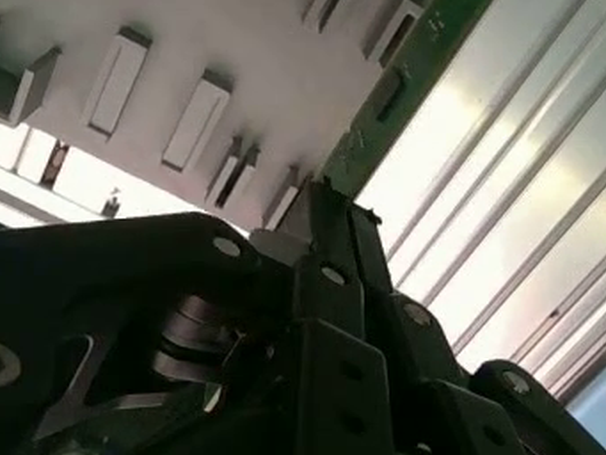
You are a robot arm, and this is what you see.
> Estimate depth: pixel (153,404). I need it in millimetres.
107
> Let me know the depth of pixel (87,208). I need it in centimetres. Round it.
42
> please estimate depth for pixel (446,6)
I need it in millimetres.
178
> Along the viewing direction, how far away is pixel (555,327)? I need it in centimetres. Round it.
46
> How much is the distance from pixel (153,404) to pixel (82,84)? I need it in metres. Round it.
0.30
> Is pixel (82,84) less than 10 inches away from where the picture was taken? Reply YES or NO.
NO
